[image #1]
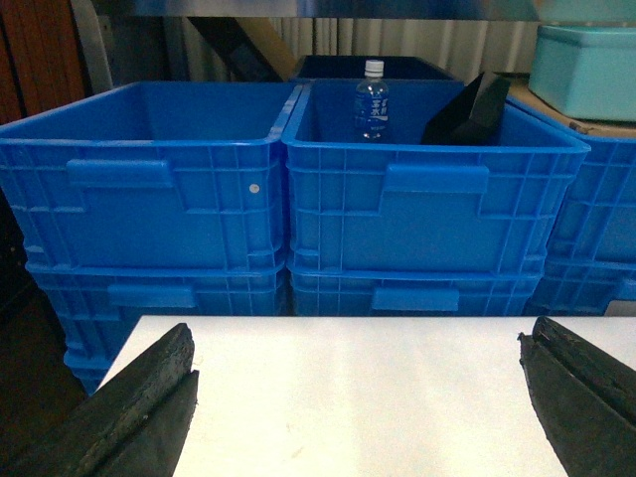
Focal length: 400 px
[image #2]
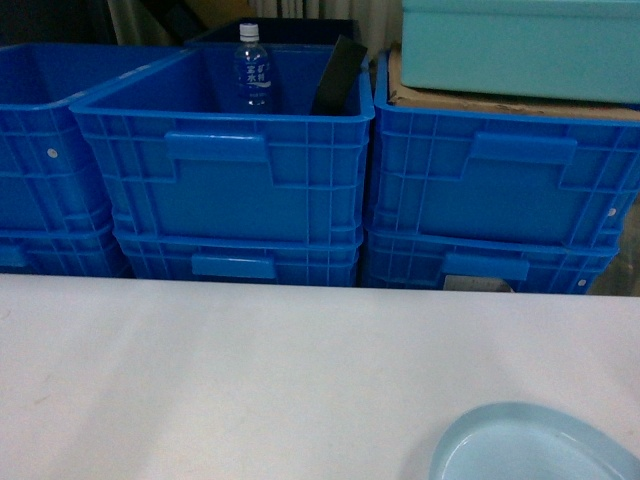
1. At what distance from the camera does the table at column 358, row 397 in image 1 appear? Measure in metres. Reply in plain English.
The table at column 358, row 397 in image 1 sits about 0.390 m away.
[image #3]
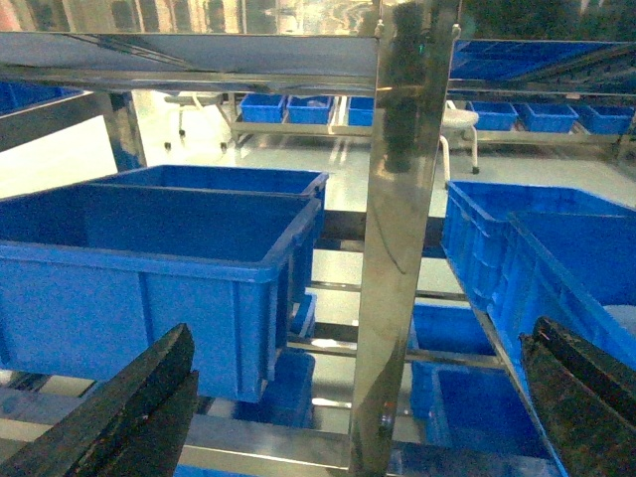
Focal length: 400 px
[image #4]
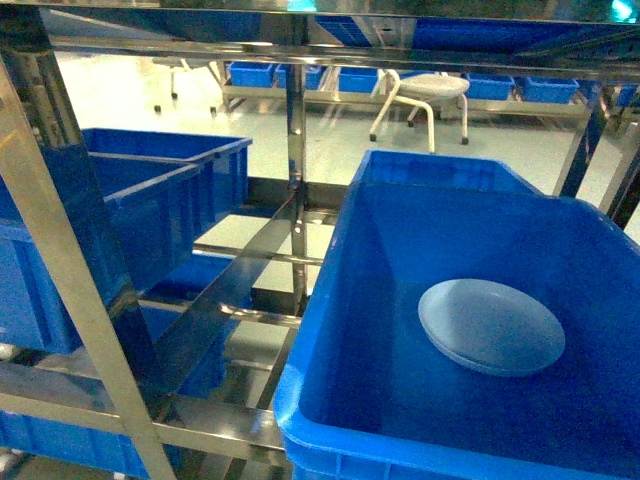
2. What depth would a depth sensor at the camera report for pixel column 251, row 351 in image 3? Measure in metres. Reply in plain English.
Looks like 0.431 m.
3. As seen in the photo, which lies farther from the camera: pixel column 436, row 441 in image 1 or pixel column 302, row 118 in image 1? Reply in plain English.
My answer is pixel column 302, row 118 in image 1.
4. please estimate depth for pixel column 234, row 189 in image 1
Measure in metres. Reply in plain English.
I'd say 0.420 m.
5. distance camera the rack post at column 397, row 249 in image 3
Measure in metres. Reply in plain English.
Estimated at 0.262 m.
